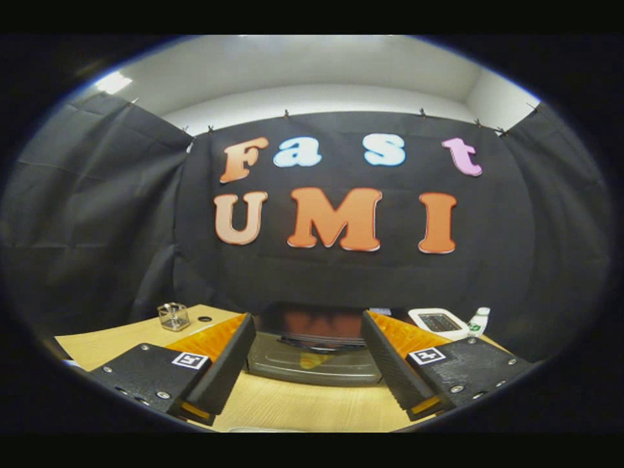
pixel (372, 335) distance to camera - 111 mm
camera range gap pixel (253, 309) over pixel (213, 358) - 787 mm
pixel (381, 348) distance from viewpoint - 90 mm
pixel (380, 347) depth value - 93 mm
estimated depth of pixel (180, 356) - 52 mm
